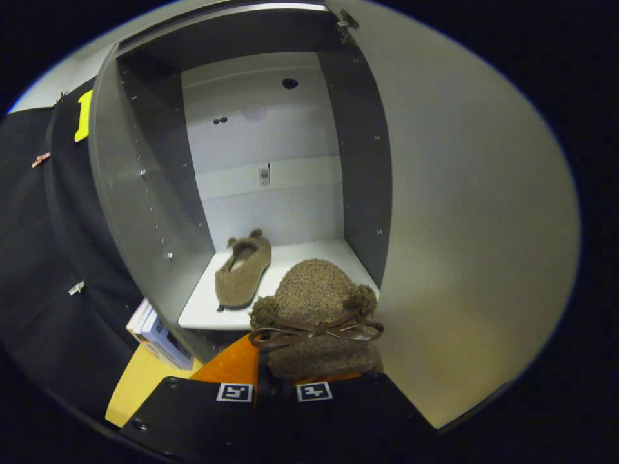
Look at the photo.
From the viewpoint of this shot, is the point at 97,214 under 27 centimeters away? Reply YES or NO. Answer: NO
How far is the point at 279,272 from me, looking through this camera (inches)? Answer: About 16.3 inches.
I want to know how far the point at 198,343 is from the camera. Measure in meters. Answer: It's roughly 0.335 meters from the lens.
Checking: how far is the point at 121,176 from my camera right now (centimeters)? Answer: Depth: 19.5 centimeters.
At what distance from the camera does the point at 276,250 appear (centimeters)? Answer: Close to 51.8 centimeters.
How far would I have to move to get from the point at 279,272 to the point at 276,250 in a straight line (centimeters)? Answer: Straight line: 11.4 centimeters.
